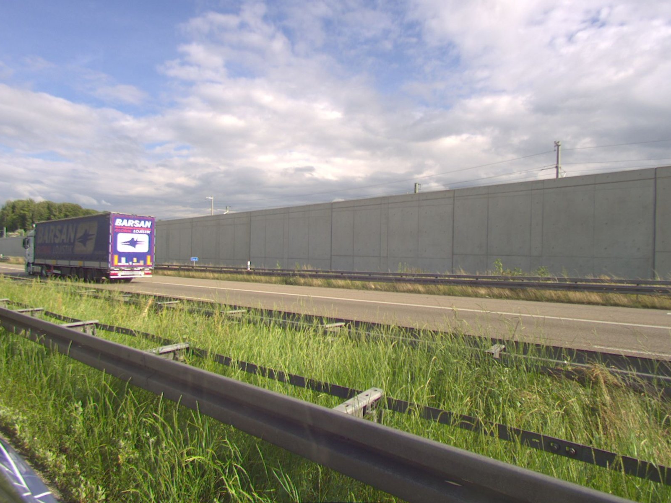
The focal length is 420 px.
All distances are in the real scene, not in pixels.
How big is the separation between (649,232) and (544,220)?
4632mm

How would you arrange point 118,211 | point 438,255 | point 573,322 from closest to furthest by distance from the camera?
point 573,322 → point 118,211 → point 438,255

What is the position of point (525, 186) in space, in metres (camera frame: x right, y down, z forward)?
(10.53, -3.48, 23.02)

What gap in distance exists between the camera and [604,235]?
2056 centimetres

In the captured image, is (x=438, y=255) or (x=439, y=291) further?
(x=438, y=255)

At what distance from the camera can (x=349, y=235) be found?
3108cm

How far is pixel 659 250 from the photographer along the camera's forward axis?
754 inches

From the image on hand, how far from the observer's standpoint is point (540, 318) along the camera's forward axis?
11304 mm

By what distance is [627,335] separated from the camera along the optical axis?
8.53 m

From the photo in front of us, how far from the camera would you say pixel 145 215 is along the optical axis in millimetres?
22626

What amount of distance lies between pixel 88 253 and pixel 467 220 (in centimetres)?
2299

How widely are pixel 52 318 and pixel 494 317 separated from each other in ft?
32.5

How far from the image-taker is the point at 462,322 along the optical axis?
409 inches

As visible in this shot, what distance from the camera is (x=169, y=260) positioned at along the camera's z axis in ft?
77.6

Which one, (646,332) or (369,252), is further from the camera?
(369,252)

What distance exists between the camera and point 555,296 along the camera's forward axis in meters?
16.4

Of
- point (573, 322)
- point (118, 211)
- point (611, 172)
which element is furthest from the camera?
point (118, 211)

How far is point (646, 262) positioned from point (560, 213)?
4.38 m

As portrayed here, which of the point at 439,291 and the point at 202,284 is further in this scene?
the point at 202,284

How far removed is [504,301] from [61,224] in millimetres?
28384

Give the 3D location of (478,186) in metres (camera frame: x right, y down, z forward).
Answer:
(8.51, -3.73, 24.74)

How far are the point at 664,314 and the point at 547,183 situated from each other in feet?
37.2

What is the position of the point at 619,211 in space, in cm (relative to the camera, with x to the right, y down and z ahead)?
(1381, -190, 2016)
